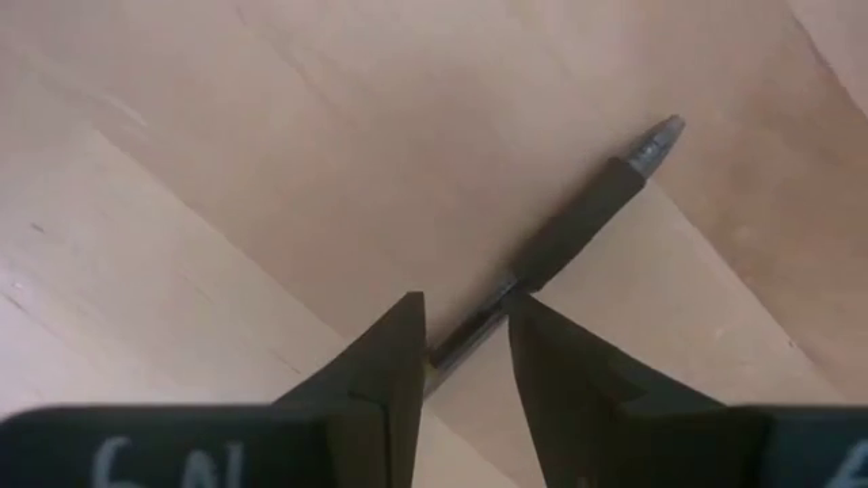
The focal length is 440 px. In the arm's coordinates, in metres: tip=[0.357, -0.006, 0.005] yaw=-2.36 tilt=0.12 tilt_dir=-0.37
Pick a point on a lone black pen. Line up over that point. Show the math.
Lone black pen: at (563, 247)
Spot straight below the gripper: (472, 296)
Error right in the picture ≈ 0.024 m
Error up in the picture ≈ 0.016 m
Picture right, in the arm's axes = (cos(yaw), sin(yaw)) = (cos(-2.36), sin(-2.36)) = (-0.710, -0.704)
Picture up, in the arm's axes = (-sin(yaw), cos(yaw)) = (0.704, -0.710)
Move = error right * picture right + error up * picture up = 0.024 * (-0.710, -0.704) + 0.016 * (0.704, -0.710) = (-0.006, -0.028) m
Goal = tip + move = (0.357, -0.006) + (-0.006, -0.028) = (0.351, -0.034) m
Length of the move = sqrt((-0.006)^2 + (-0.028)^2) = 0.029 m
Already lined up (within 0.02 m)? 0.029 >= 0.02, so no
